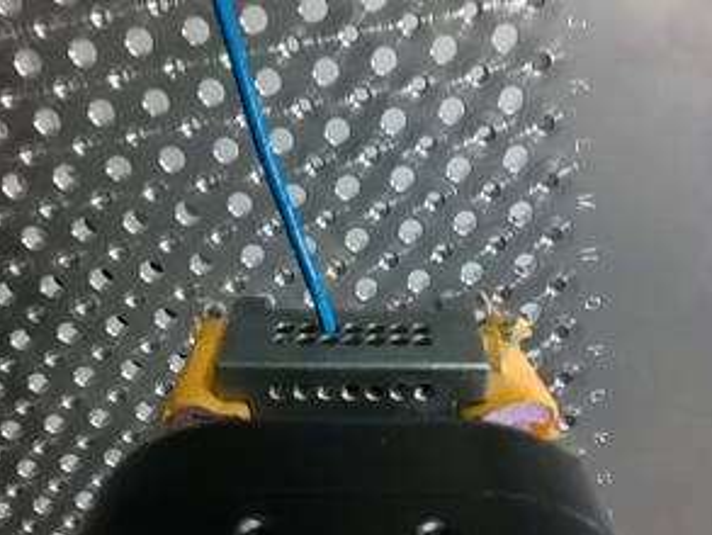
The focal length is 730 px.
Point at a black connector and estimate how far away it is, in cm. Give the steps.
Pixel: (348, 380)
Edge pixels: (218, 355), (490, 371)
Apparent span = √((490 - 218)² + (371 - 355)²) = 272 px
Actual span ≈ 4.5 cm
Distance = focal length · actual span / apparent span = 730 · 4.5 / 272 = 12.1 cm
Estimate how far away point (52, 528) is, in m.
0.332
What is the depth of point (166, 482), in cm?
7.8
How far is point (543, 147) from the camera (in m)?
0.253
